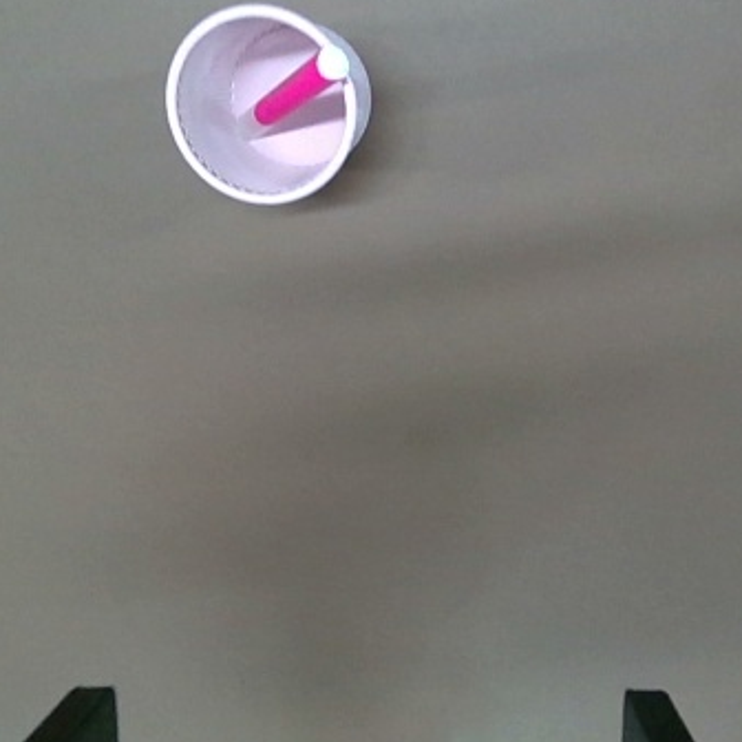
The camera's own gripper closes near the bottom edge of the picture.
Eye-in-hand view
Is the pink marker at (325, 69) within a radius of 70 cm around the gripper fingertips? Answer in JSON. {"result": true}
